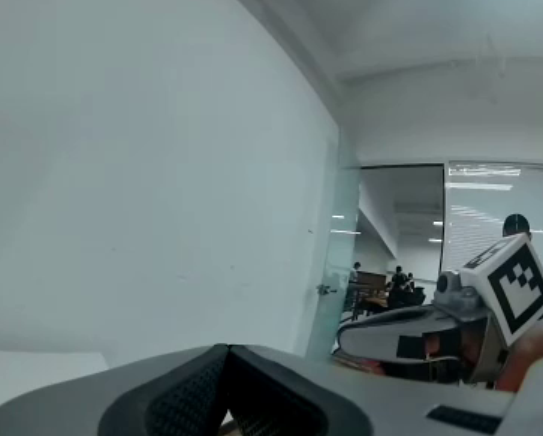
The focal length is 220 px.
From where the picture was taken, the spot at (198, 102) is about 831 mm away.
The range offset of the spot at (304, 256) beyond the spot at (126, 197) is 970 mm.
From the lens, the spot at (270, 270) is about 1250 mm away.
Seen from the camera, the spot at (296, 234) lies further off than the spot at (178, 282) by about 714 mm.
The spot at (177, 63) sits 740 mm from the camera.
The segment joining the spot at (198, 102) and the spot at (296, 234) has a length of 983 mm.
